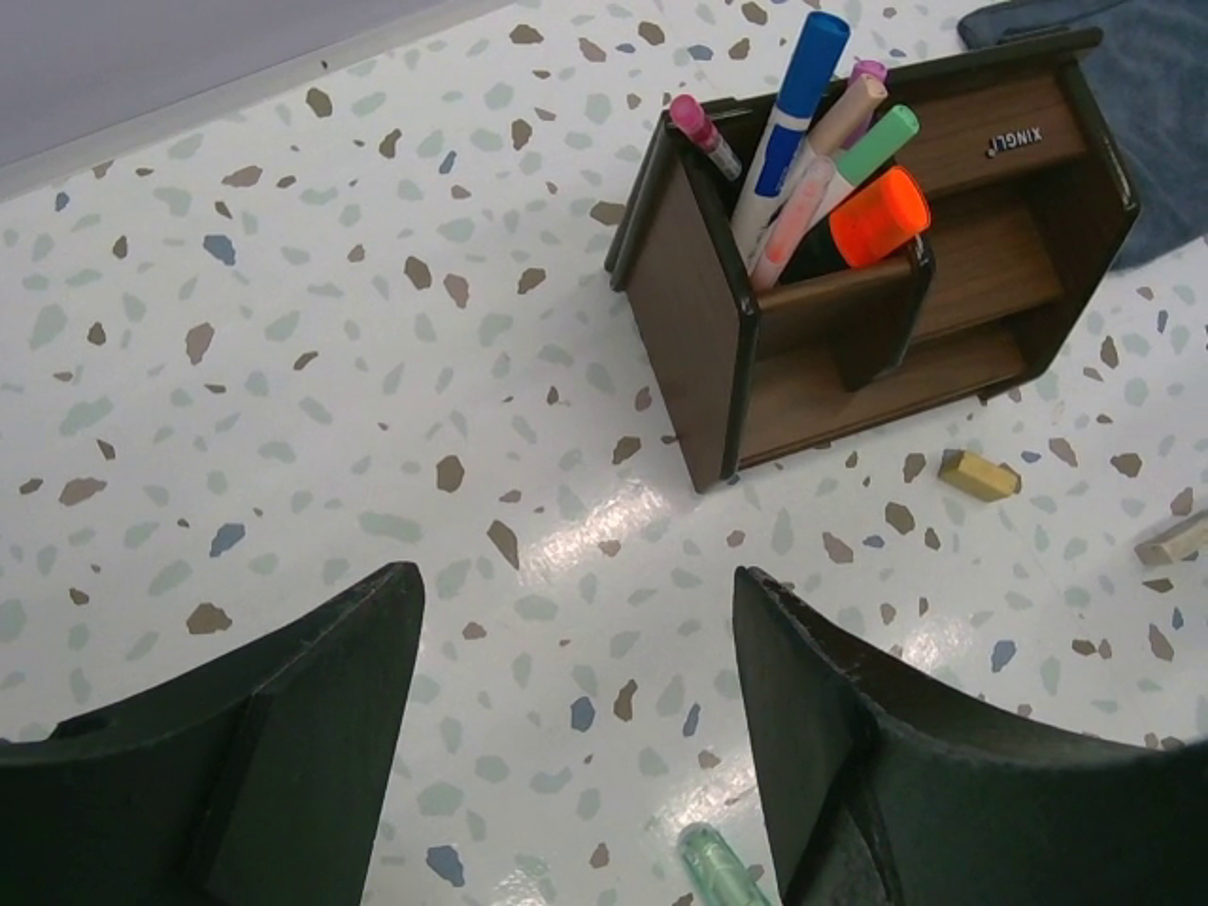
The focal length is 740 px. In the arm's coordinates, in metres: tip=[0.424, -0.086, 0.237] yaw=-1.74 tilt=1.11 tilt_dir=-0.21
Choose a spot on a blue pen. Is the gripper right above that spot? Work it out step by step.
Blue pen: pixel (823, 36)
Where the gripper would land: (553, 627)
Gap right in the picture ~ 0.081 m
Gap up in the picture ~ 0.185 m
Picture right, in the arm's axes = (cos(yaw), sin(yaw)) = (cos(-1.74), sin(-1.74)) = (-0.168, -0.986)
Picture up, in the arm's axes = (-sin(yaw), cos(yaw)) = (0.986, -0.168)
Move = gap right * picture right + gap up * picture up = 0.081 * (-0.168, -0.986) + 0.185 * (0.986, -0.168) = (0.169, -0.111) m
New position = tip + move = (0.424, -0.086) + (0.169, -0.111) = (0.593, -0.197) m
Distance to move = sqrt(0.169**2 + (-0.111)**2) = 0.202 m
Lined up (within 0.02 m)? 0.202 >= 0.02, so no
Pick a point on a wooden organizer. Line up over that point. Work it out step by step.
Wooden organizer: pixel (806, 363)
Where the gripper would land: (553, 627)
Gap right in the picture ~ 0.118 m
Gap up in the picture ~ 0.125 m
Picture right, in the arm's axes = (cos(yaw), sin(yaw)) = (cos(-1.74), sin(-1.74)) = (-0.168, -0.986)
Picture up, in the arm's axes = (-sin(yaw), cos(yaw)) = (0.986, -0.168)
Move = gap right * picture right + gap up * picture up = 0.118 * (-0.168, -0.986) + 0.125 * (0.986, -0.168) = (0.103, -0.137) m
New position = tip + move = (0.424, -0.086) + (0.103, -0.137) = (0.527, -0.223) m
Distance to move = sqrt(0.103**2 + (-0.137)**2) = 0.171 m
Lined up already (within 0.02 m)? 0.171 >= 0.02, so no
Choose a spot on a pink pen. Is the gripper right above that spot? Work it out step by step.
Pink pen: pixel (689, 117)
Where the gripper would land: (553, 627)
Gap right in the picture ~ 0.037 m
Gap up in the picture ~ 0.158 m
Picture right, in the arm's axes = (cos(yaw), sin(yaw)) = (cos(-1.74), sin(-1.74)) = (-0.168, -0.986)
Picture up, in the arm's axes = (-sin(yaw), cos(yaw)) = (0.986, -0.168)
Move = gap right * picture right + gap up * picture up = 0.037 * (-0.168, -0.986) + 0.158 * (0.986, -0.168) = (0.150, -0.063) m
New position = tip + move = (0.424, -0.086) + (0.150, -0.063) = (0.574, -0.149) m
Distance to move = sqrt(0.150**2 + (-0.063)**2) = 0.163 m
Lined up (within 0.02 m)? 0.163 >= 0.02, so no
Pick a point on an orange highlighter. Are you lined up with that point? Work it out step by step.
Orange highlighter: pixel (888, 212)
Where the gripper would land: (553, 627)
Gap right in the picture ~ 0.116 m
Gap up in the picture ~ 0.145 m
Picture right, in the arm's axes = (cos(yaw), sin(yaw)) = (cos(-1.74), sin(-1.74)) = (-0.168, -0.986)
Picture up, in the arm's axes = (-sin(yaw), cos(yaw)) = (0.986, -0.168)
Move = gap right * picture right + gap up * picture up = 0.116 * (-0.168, -0.986) + 0.145 * (0.986, -0.168) = (0.123, -0.139) m
New position = tip + move = (0.424, -0.086) + (0.123, -0.139) = (0.547, -0.225) m
Distance to move = sqrt(0.123**2 + (-0.139)**2) = 0.186 m
Lined up (within 0.02 m)? 0.186 >= 0.02, so no
